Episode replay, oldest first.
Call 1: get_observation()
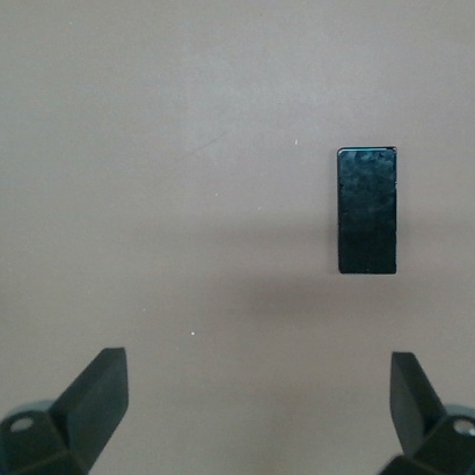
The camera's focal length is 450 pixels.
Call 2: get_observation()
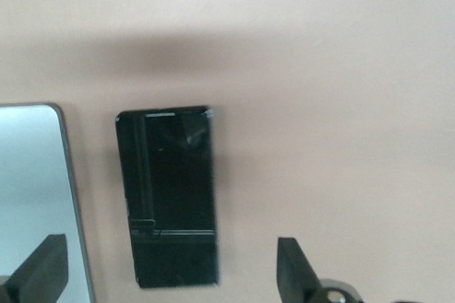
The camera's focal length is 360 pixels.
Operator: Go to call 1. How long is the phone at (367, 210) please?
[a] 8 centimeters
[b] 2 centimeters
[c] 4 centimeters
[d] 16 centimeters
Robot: d
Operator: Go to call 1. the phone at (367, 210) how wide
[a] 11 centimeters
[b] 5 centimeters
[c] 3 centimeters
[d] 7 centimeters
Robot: d
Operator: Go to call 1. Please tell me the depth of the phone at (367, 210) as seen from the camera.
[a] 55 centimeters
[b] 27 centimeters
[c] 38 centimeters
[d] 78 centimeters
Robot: a
